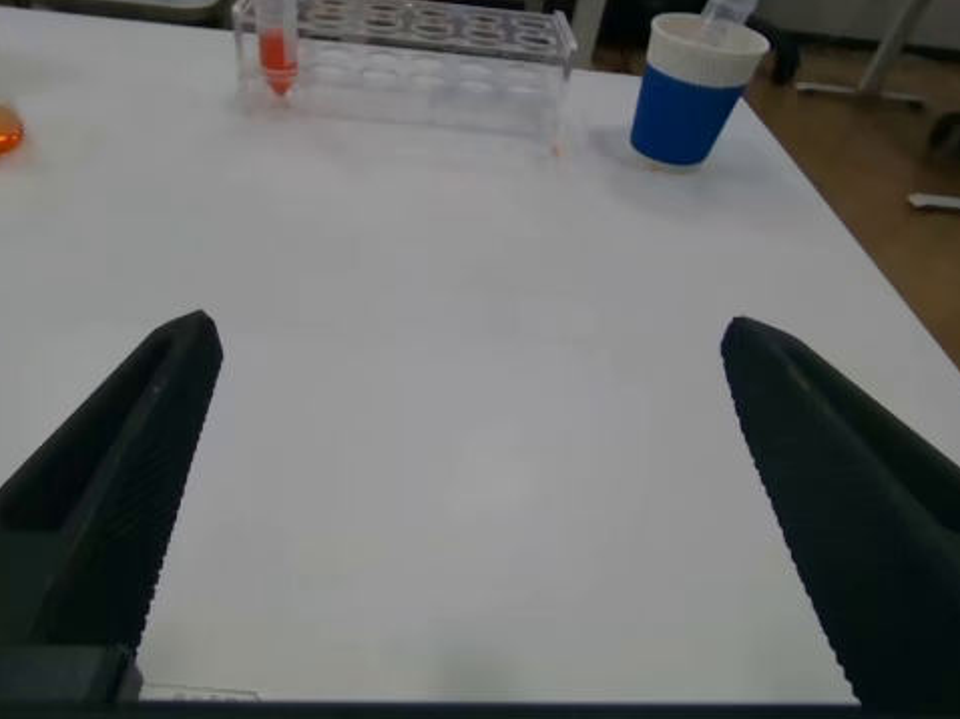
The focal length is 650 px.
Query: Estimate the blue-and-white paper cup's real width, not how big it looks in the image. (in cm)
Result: Approx. 6.4 cm
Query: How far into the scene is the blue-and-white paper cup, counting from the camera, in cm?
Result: Approx. 43.1 cm
